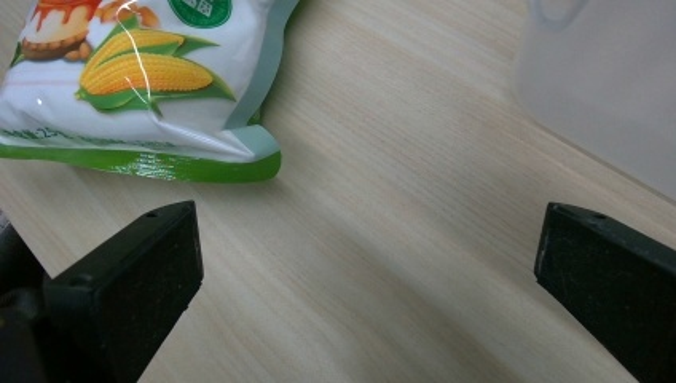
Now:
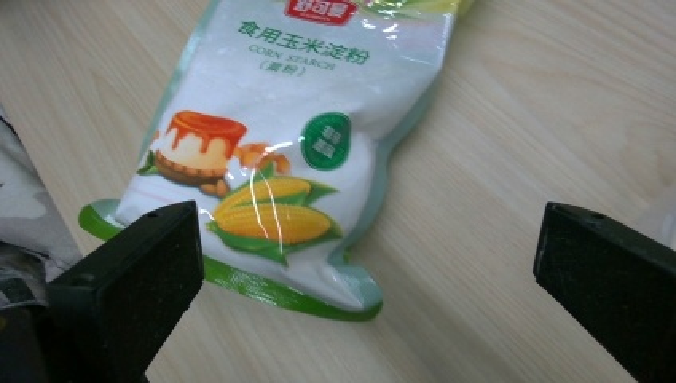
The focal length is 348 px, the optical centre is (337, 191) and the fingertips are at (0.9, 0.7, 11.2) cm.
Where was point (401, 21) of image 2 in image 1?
out of view
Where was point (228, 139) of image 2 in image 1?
[90, 4]
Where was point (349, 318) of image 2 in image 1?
[250, 178]
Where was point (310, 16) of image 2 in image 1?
out of view
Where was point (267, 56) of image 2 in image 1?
out of view
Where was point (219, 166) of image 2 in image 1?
[80, 30]
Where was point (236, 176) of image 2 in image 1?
[98, 34]
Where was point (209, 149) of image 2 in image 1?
[71, 18]
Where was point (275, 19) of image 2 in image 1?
out of view
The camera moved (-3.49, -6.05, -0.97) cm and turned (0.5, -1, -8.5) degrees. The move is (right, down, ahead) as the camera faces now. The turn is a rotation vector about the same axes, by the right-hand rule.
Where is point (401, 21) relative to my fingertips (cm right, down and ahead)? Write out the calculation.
Match in image 1: out of view, so can't triangulate
Depth ≈ 17.2 cm
Right of the camera = (x - centre x) · depth / focal length = (401 - 337) · 17.2 / 348 = 3.2 cm
Down from the camera = (y - centre y) · depth / focal length = (21 - 191) · 17.2 / 348 = -8.4 cm
From the fingertips = (right, down, depth) - fingertips = (3.2, -8.4, 17.2) - (0.9, 0.7, 11.2) = (2.3, -9.1, 6.0) cm
Is that point where the fingertips would close? no
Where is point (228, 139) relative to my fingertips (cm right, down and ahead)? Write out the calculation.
Match in image 1: (90, 4)
Lens distortion: small
Without the rotation = (90, 4) rotated by (-0.5, 1, 8.5) degrees = (130, -23)
Disparity in y = -23 - 139 = -162 px
Pixels from centre = -23 - 191 = -214 px
Depth = (focal length · move down - pixels from centre · move ahead) / disparity = (348 · (-6.05) - (-214) · (-0.97)) / (-162) = (-2105.4 - 207.58) / (-162) = -2312.98 / (-162) = 14.3 cm
Right of the camera = (x - centre x) · depth / focal length = (228 - 337) · 14.3 / 348 = -4.5 cm
Down from the camera = (y - centre y) · depth / focal length = (139 - 191) · 14.3 / 348 = -2.1 cm
From the fingertips = (right, down, depth) - fingertips = (-4.5, -2.1, 14.3) - (0.9, 0.7, 11.2) = (-5.4, -2.8, 3.1) cm
Is that point where the fingertips would close? no
